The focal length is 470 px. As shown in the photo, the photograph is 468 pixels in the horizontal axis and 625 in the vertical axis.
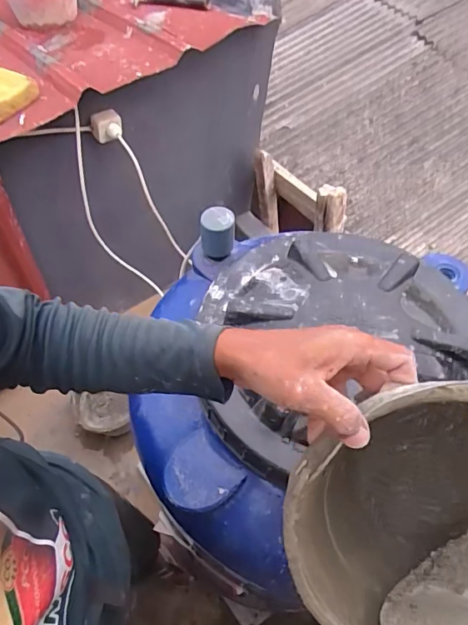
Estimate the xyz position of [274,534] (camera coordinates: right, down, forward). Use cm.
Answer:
(5.3, 29.2, 59.5)

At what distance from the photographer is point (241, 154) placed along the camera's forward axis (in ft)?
5.132

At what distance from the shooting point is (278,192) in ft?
5.437

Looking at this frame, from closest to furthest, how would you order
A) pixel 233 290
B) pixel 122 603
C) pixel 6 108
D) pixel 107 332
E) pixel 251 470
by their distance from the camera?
pixel 107 332
pixel 122 603
pixel 251 470
pixel 233 290
pixel 6 108

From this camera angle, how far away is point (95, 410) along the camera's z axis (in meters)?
1.437

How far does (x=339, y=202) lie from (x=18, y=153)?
33.95 inches

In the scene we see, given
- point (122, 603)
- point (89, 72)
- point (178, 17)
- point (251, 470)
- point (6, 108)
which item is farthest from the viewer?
point (178, 17)

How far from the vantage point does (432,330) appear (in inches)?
26.10

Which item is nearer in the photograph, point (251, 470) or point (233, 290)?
point (251, 470)

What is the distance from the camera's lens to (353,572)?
0.441 m

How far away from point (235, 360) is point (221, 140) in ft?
4.357

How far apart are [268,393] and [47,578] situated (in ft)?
0.775

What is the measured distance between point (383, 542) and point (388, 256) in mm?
457

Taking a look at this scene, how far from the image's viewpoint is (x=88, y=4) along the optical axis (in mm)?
1299

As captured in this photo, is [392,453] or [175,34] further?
[175,34]

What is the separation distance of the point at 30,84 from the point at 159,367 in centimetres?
90.7

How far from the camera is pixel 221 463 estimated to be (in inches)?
24.95

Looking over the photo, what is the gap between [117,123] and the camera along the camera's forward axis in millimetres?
1127

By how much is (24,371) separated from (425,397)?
13.70 inches

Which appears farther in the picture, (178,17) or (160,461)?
(178,17)

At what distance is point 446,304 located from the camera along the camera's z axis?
74.2 centimetres

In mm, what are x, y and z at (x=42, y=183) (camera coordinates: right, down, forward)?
(-481, -318, 1155)

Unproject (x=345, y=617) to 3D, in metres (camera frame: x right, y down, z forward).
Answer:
(0.098, 0.269, 0.399)
